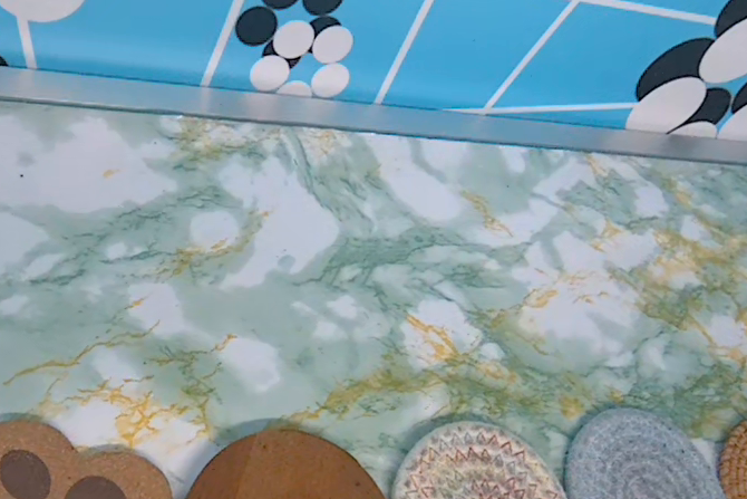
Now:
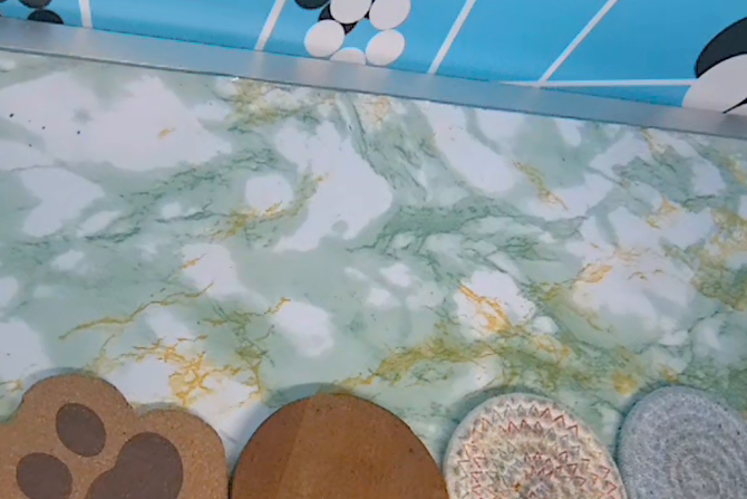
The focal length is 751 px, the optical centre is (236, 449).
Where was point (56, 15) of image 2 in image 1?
[0, 57]
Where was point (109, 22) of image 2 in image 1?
[54, 63]
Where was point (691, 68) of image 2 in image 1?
[632, 92]
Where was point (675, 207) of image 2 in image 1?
[618, 229]
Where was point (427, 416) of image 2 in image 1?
[375, 448]
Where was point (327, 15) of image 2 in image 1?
[270, 50]
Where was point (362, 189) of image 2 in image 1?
[309, 222]
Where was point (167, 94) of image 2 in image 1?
[111, 134]
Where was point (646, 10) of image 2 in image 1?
[583, 39]
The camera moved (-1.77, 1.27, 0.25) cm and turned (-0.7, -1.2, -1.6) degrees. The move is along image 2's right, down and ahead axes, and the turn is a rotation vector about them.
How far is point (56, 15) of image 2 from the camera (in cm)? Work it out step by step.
Same point in image 1: (0, 57)
Lens distortion: small, but non-square pixels can throw off triangulation
Estimated depth ≈ 42.6 cm
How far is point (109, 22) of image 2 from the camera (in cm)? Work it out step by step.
Same point in image 1: (54, 63)
Lens distortion: small, but non-square pixels can throw off triangulation
Estimated depth ≈ 43.6 cm
